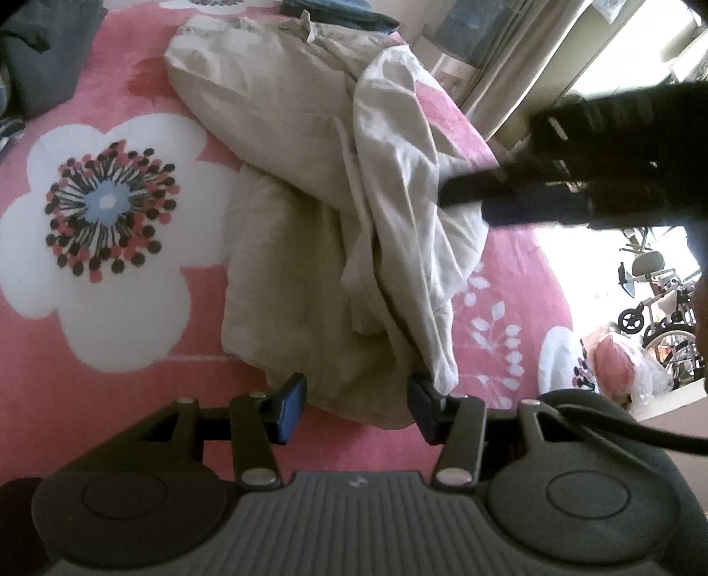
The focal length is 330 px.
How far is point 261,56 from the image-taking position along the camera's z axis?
34.5 centimetres

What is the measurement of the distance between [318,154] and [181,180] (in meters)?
0.117

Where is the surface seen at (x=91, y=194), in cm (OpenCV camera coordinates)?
(-22.2, -9.0, 19.5)

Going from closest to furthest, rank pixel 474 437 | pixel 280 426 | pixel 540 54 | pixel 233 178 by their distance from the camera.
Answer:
pixel 474 437 < pixel 280 426 < pixel 233 178 < pixel 540 54

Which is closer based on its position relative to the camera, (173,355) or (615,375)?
(173,355)

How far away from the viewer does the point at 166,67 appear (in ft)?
0.941

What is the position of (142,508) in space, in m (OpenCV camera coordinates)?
(-0.042, 0.040, 0.044)

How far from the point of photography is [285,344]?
0.200 meters

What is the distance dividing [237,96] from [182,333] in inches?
9.60

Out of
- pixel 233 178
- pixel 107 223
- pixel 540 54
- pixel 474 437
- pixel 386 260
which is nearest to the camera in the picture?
pixel 474 437

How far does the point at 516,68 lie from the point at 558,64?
1.087 ft

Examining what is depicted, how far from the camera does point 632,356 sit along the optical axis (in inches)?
40.52

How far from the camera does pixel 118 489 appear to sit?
0.047 meters

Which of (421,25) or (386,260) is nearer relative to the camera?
(386,260)

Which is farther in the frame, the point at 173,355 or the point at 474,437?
the point at 173,355

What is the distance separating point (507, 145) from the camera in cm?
163.8

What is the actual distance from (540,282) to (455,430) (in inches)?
12.86

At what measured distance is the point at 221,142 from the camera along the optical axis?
0.263 m

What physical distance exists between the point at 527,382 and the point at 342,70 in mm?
421

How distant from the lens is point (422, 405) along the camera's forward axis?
0.391 ft

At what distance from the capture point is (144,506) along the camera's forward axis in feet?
0.148

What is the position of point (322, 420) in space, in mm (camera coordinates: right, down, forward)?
(-24, 74, 199)

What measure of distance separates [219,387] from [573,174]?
0.760 ft
